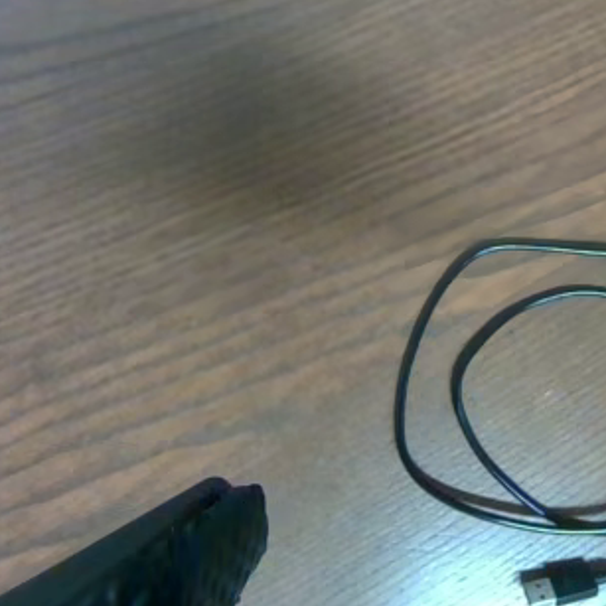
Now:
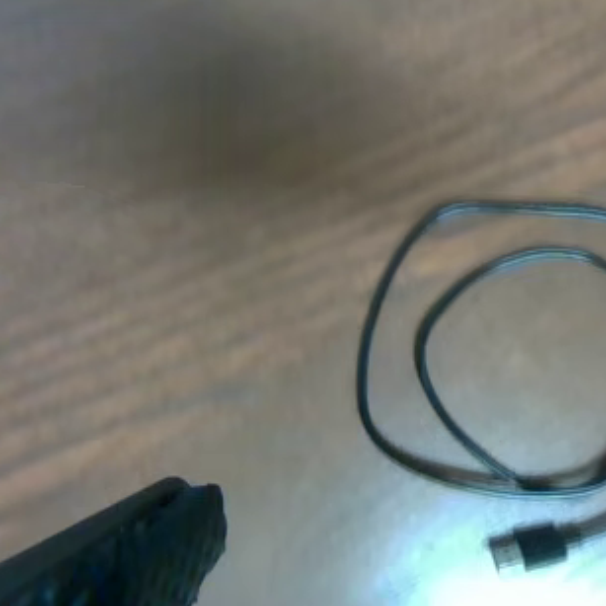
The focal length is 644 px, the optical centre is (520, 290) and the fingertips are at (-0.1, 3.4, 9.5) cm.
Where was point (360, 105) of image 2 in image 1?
[402, 143]
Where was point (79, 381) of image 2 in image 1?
[129, 407]
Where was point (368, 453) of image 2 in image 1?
[403, 483]
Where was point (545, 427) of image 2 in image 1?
[576, 462]
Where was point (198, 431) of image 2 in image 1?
[240, 457]
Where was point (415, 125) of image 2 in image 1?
[456, 163]
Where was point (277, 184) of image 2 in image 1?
[322, 218]
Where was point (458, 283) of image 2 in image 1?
[495, 319]
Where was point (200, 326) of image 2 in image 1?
[245, 355]
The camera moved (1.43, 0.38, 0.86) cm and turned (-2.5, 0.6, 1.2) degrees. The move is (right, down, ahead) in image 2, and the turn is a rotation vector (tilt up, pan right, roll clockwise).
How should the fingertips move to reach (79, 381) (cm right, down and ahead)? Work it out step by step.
Same point in image 1: (129, 407)
Lens distortion: small
Without the rotation = (129, 407) rotated by (2.5, -0.6, -1.2) degrees = (125, 387)
Shift in x = 125 - 79 = 46 px
Pixels from centre = 125 - 520 = -395 px
Depth = (focal length * move right - pixels from centre * move ahead) / shift = (644 * 1.43 - (-395) * 0.86) / 46 = (920.92 - (-339.7)) / 46 = 1260.62 / 46 = 27.4 cm
Right of the camera: about -19.0 cm
Down from the camera: about 3.9 cm
From the fingertips = (right, down, depth) - fingertips = (-19.0, 3.9, 27.4) - (-0.1, 3.4, 9.5) = (-18.9, 0.5, 17.9) cm
Would closing now pinch that exact spot? no
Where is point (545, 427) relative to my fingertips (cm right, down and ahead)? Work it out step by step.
Same point in image 1: (576, 462)
Lens distortion: small
Without the rotation = (576, 462) rotated by (2.5, -0.6, -1.2) degrees = (572, 431)
Shift in x = 572 - 545 = 27 px
Pixels from centre = 572 - 520 = 52 px
Depth = (focal length * move right - pixels from centre * move ahead) / shift = (644 * 1.43 - 52 * 0.86) / 27 = (920.92 - 44.72) / 27 = 876.2 / 27 = 32.5 cm
Right of the camera = (x - centre x) * depth / focal length = (545 - 520) * 32.5 / 644 = 1.3 cm
Down from the camera = (y - centre y) * depth / focal length = (427 - 290) * 32.5 / 644 = 6.9 cm
From the fingertips = (right, down, depth) - fingertips = (1.3, 6.9, 32.5) - (-0.1, 3.4, 9.5) = (1.4, 3.5, 23.0) cm
Would closing now pinch that exact spot? no
